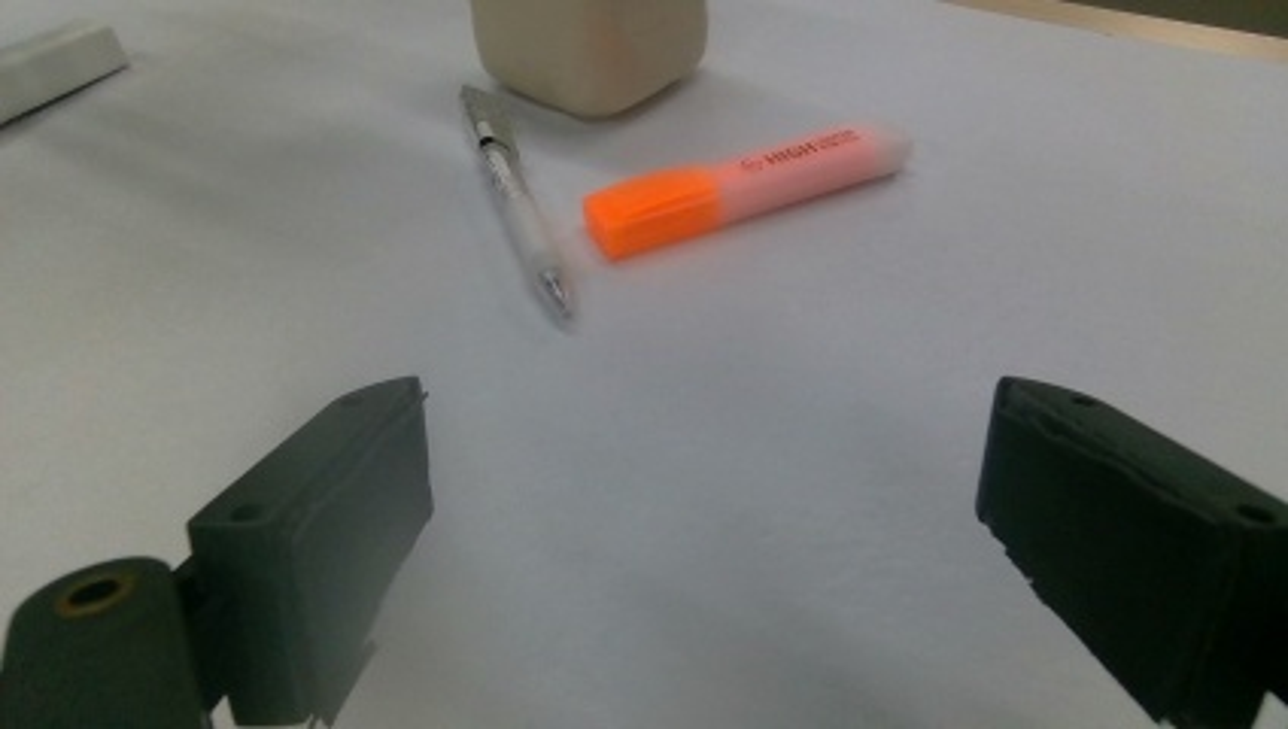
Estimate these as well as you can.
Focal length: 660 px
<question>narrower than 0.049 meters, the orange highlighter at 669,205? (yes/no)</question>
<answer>yes</answer>
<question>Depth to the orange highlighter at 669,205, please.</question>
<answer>20.8 centimeters</answer>
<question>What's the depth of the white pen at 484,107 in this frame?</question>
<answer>26.3 centimeters</answer>
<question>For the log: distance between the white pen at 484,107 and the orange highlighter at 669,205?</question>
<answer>10.4 centimeters</answer>
